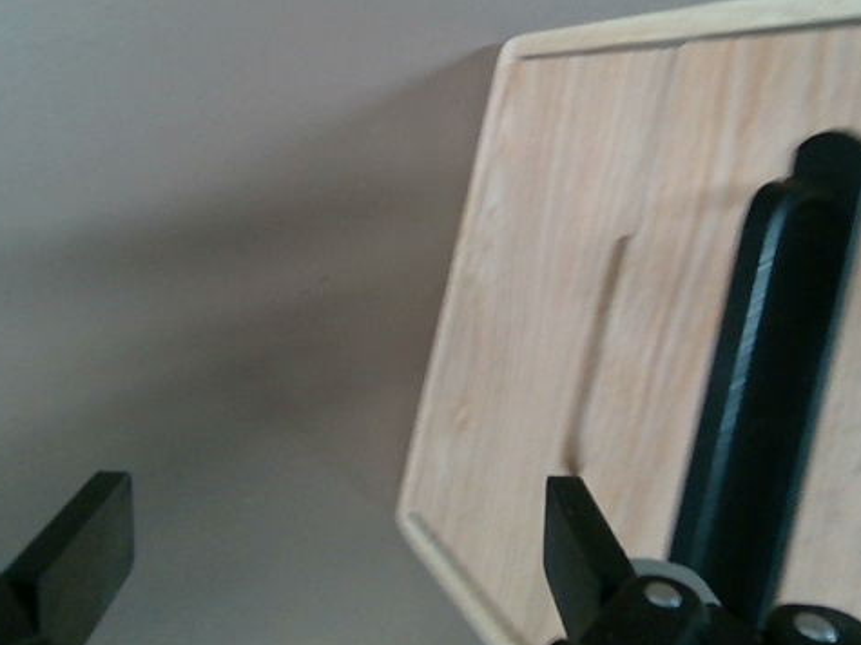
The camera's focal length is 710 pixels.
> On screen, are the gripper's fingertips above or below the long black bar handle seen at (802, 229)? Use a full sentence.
In the picture, the gripper's fingertips are below the long black bar handle seen at (802, 229).
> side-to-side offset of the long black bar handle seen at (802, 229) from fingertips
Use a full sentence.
With respect to the gripper tips, the lateral displacement of the long black bar handle seen at (802, 229) is 14.8 cm to the right.
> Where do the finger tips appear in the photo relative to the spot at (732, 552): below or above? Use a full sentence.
The finger tips appear above the spot at (732, 552) in the photo.
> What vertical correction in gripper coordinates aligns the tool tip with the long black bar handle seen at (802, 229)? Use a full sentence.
The up/down move of the end effector in its own frame that lines it up with the long black bar handle seen at (802, 229) is 4.0 cm up.
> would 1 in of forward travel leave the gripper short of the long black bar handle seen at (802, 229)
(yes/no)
yes
